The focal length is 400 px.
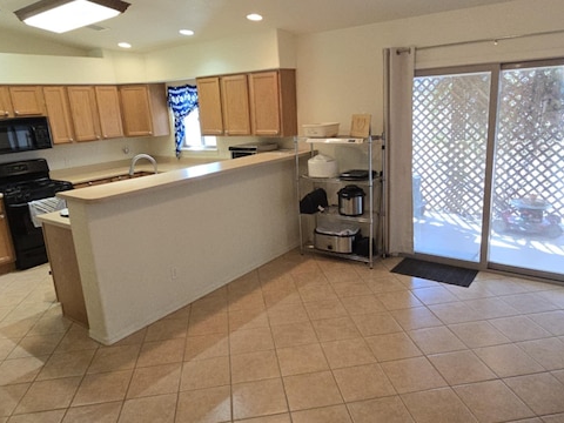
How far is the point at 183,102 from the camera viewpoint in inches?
233

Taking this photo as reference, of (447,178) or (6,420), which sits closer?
(6,420)

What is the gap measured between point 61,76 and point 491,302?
5.44m

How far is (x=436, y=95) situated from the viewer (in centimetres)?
401

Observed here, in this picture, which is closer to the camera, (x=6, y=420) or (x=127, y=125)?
(x=6, y=420)

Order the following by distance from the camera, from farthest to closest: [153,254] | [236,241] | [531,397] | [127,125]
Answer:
[127,125], [236,241], [153,254], [531,397]

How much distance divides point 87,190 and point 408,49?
3.14 metres

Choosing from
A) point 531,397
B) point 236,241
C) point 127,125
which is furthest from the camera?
point 127,125

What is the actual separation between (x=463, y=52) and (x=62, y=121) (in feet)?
15.5

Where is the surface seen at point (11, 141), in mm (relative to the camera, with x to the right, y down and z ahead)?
(-3122, -807, 4686)

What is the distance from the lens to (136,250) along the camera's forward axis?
314 cm

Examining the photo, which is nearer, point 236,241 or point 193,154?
point 236,241

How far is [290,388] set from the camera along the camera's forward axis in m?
2.42

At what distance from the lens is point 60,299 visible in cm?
346

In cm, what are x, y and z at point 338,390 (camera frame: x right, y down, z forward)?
(34, 107, 238)

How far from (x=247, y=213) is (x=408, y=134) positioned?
1829mm

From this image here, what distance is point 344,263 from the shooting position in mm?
4367

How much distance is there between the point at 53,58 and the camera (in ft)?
16.5

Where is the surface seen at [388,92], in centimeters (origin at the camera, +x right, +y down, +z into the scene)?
(107, -120, 400)

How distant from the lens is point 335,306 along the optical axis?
3.42m

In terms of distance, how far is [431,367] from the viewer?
255 centimetres

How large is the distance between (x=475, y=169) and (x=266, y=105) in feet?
7.79

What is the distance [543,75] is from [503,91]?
0.32 meters
